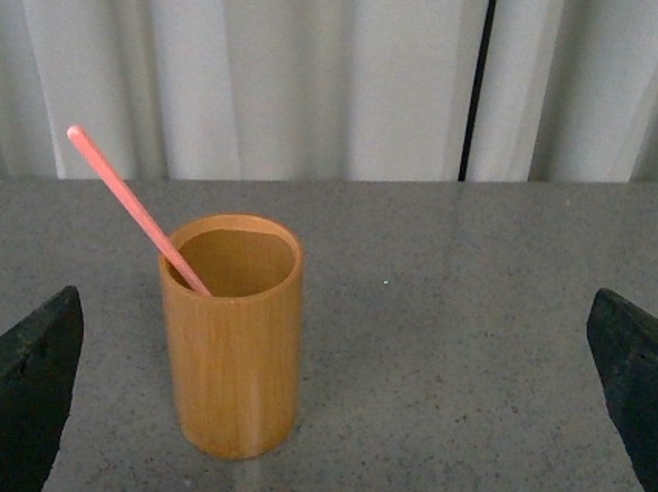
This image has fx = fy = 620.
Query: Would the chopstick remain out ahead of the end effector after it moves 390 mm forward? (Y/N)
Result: N.
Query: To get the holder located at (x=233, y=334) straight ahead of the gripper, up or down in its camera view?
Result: down
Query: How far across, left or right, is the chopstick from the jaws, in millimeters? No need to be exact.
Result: 81 left
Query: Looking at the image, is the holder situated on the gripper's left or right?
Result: left
